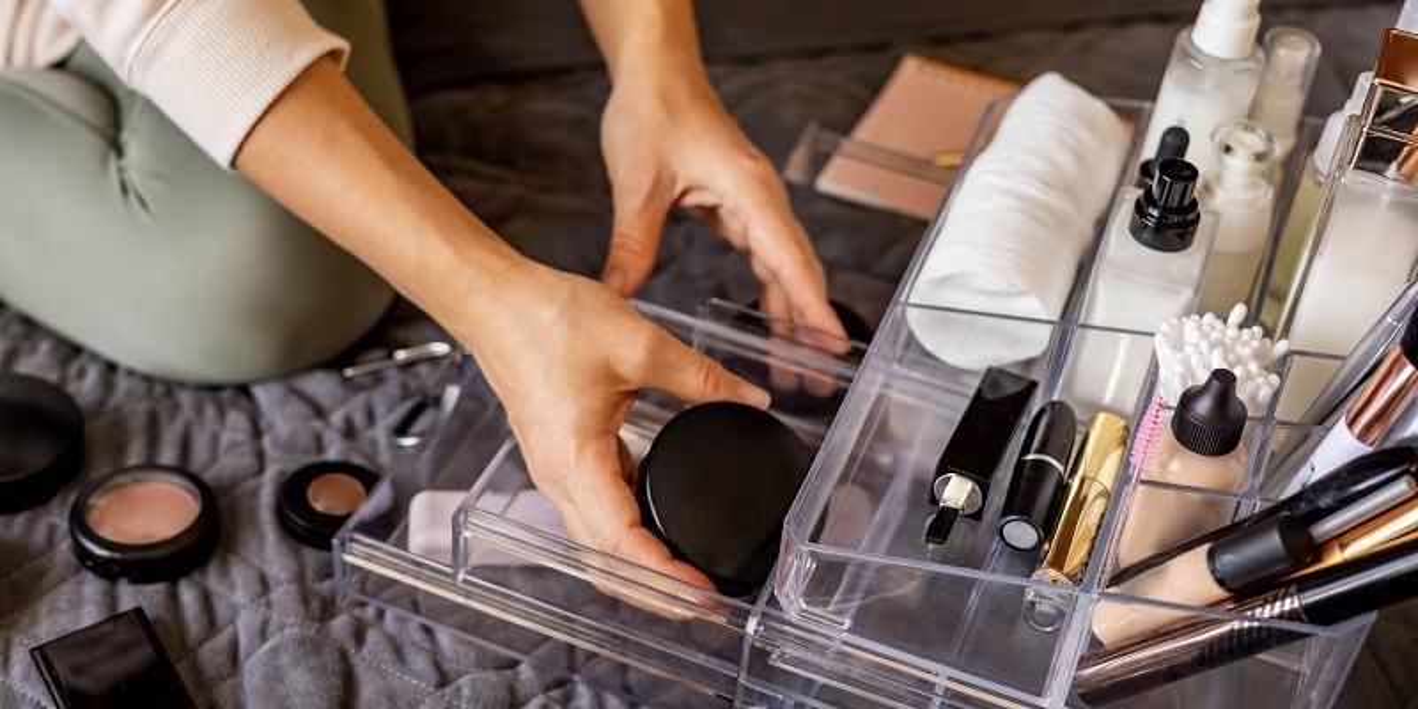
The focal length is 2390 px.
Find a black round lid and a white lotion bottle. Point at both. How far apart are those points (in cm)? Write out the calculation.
Black round lid: pixel (722, 490), depth ≈ 98.3 cm
White lotion bottle: pixel (1140, 284), depth ≈ 98.0 cm
Gap in the image plane ≈ 19.1 cm
Depth gap = 98.3 - 98.0 = 0.3 cm
Straight-line distance = √(gap in the image plane² + depth gap²) = √(19.1² + 0.3²) = 19.1 cm
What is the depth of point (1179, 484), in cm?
90.0
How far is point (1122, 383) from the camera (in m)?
0.987
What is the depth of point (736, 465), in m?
0.992
